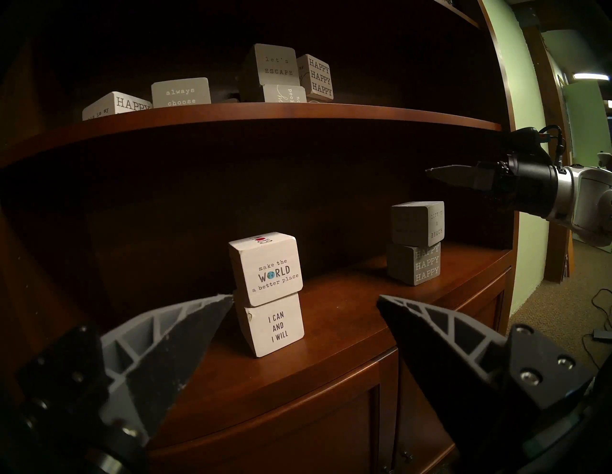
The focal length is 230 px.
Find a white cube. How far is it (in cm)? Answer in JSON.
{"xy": [417, 223], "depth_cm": 41.0}
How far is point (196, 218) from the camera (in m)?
0.468
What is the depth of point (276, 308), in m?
0.305
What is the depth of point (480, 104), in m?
0.463
